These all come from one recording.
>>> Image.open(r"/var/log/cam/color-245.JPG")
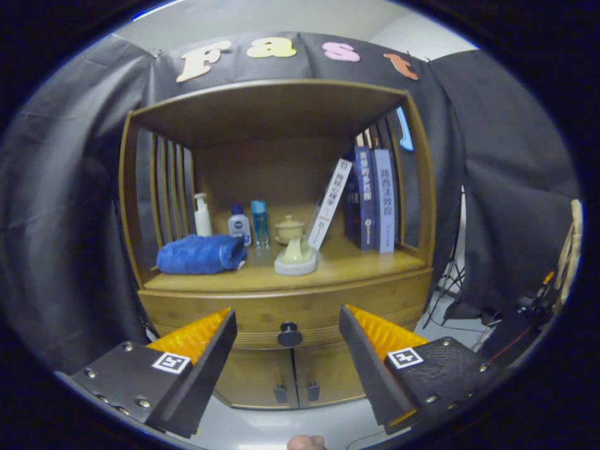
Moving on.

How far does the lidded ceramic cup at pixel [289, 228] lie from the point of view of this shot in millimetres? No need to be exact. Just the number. 534
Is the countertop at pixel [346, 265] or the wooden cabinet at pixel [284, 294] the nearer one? wooden cabinet
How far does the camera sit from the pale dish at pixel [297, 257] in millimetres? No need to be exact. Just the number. 343
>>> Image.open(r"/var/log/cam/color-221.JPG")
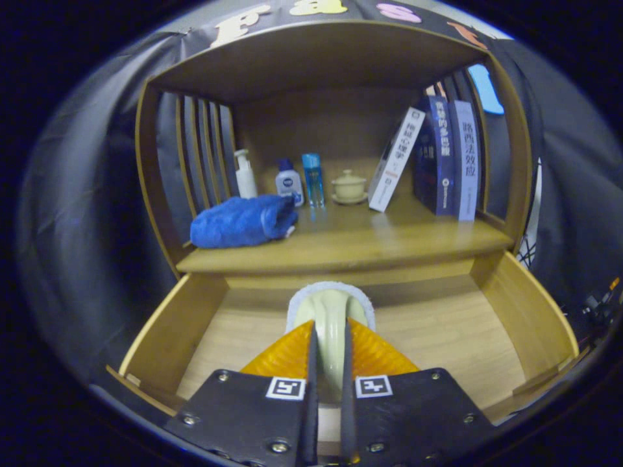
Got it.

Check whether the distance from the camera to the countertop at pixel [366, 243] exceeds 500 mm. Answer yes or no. No.
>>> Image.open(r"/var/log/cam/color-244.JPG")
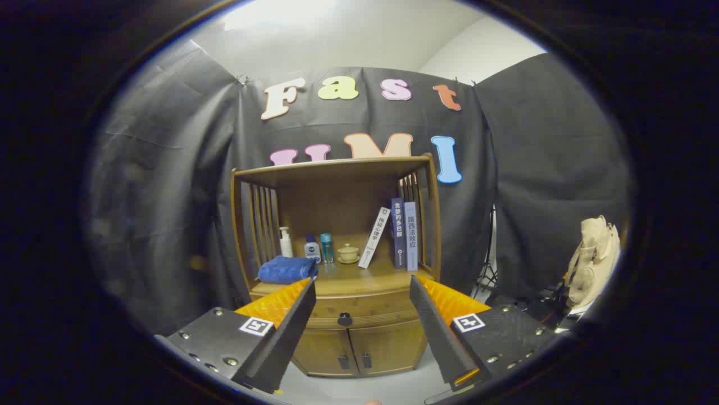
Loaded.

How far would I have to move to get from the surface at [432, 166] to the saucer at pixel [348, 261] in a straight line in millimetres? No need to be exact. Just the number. 483
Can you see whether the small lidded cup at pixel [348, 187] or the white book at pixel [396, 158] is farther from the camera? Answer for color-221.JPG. small lidded cup
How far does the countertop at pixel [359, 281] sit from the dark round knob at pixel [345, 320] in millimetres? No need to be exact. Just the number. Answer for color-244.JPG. 146
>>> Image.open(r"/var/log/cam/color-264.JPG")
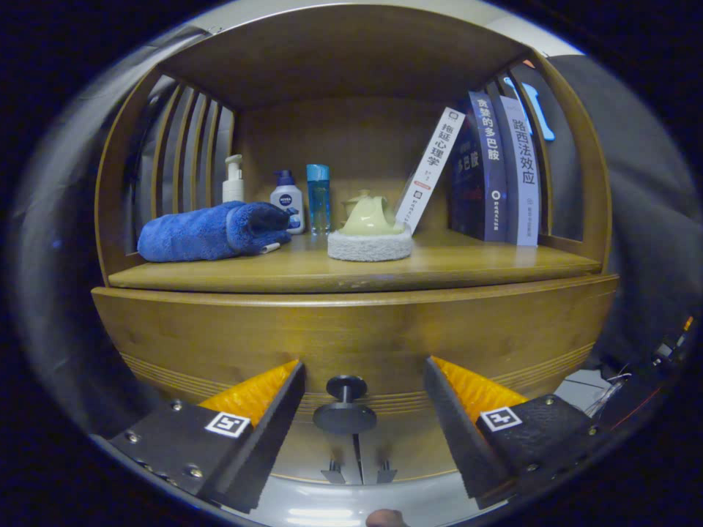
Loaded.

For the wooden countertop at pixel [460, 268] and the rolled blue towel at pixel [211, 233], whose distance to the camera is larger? rolled blue towel
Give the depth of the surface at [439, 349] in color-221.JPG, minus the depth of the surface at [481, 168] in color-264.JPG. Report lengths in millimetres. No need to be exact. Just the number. -61
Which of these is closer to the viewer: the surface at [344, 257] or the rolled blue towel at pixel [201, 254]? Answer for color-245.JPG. rolled blue towel at pixel [201, 254]
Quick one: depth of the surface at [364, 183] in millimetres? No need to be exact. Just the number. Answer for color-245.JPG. 429
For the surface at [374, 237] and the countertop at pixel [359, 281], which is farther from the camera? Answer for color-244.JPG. surface at [374, 237]
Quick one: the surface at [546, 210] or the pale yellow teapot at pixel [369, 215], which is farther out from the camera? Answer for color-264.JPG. surface at [546, 210]
